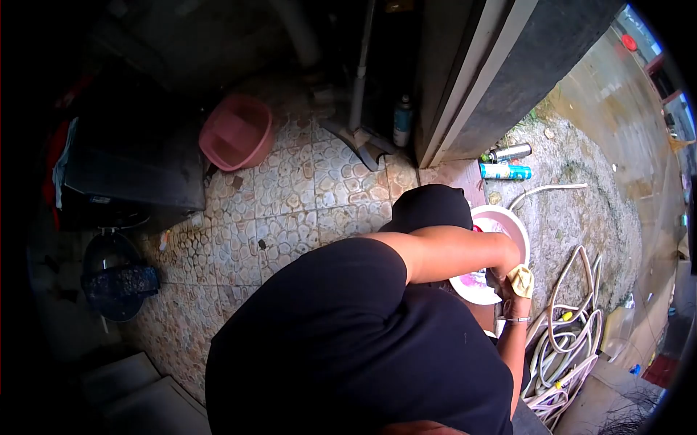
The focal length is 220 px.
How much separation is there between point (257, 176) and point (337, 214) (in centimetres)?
41.8

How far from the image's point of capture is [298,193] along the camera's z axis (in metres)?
0.883

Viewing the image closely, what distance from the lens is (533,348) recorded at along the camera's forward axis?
0.764 metres

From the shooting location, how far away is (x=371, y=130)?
87.0 centimetres

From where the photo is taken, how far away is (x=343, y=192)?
34.26 inches

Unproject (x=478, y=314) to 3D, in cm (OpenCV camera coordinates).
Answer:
(44.8, 35.8, 76.1)

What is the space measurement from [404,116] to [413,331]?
63.3 centimetres

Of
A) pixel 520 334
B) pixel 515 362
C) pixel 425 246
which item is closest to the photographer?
pixel 425 246

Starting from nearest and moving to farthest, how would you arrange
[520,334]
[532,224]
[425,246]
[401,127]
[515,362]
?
1. [425,246]
2. [515,362]
3. [520,334]
4. [401,127]
5. [532,224]

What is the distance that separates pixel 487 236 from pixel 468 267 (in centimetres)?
6.9

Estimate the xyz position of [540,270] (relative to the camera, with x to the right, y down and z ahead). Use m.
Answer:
(0.868, 0.228, 0.843)

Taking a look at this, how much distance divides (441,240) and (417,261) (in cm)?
5.0

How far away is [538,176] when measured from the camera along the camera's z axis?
34.24 inches

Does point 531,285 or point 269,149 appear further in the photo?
point 269,149

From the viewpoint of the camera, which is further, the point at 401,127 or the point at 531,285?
the point at 401,127

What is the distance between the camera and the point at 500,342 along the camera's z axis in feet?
1.241

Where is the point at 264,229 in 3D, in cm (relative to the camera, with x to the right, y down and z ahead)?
(-43.3, 2.2, 88.5)

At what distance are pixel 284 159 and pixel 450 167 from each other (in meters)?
0.699

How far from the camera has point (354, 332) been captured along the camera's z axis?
5.15 inches

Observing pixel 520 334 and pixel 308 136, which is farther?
pixel 308 136

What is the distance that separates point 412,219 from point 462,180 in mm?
566

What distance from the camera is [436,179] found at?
836 millimetres

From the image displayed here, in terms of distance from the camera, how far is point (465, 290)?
73.7 cm
